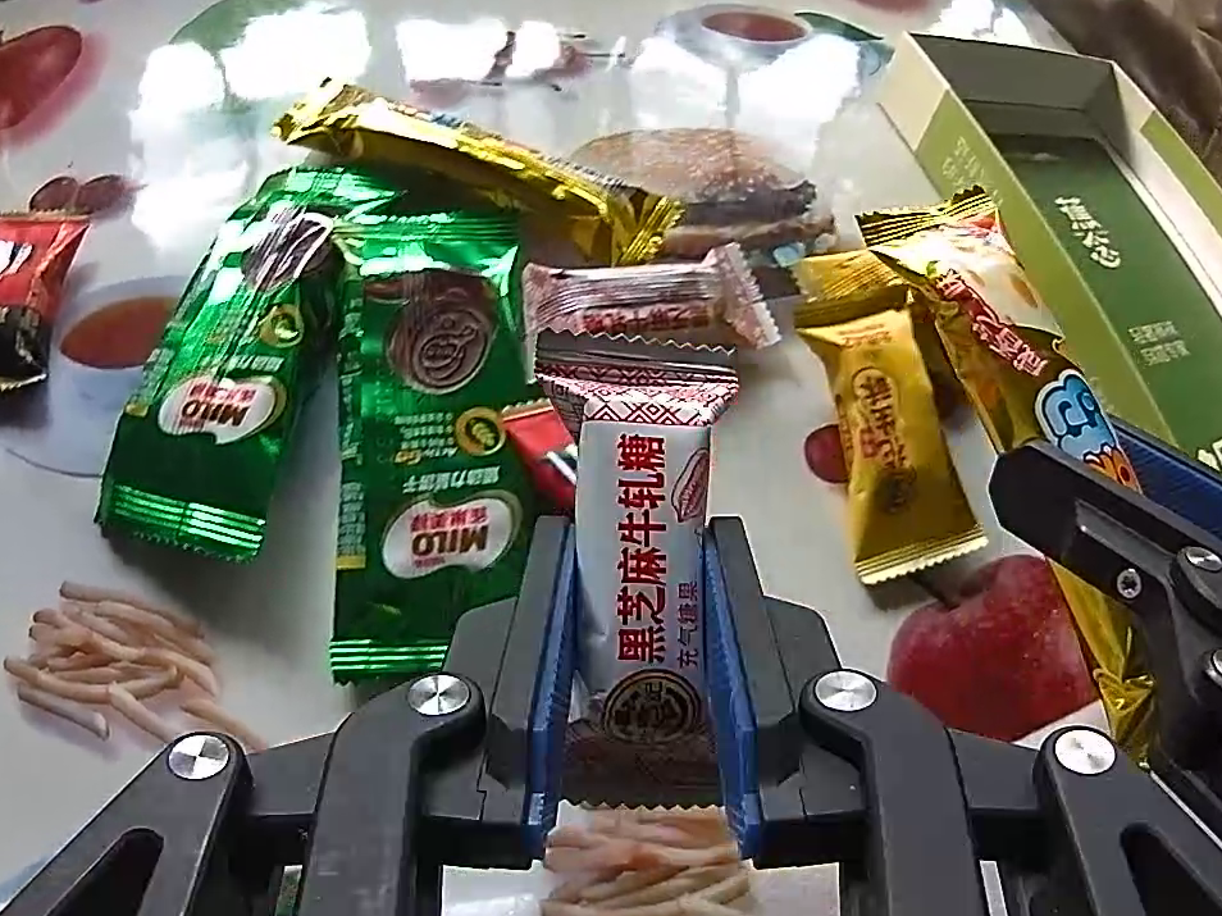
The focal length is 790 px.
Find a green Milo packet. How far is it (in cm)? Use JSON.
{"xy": [439, 502], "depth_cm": 17.5}
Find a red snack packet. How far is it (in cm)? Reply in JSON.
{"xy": [5, 352], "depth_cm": 17.2}
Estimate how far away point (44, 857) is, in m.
0.113
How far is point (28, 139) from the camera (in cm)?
23.3
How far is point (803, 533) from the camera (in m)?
0.200
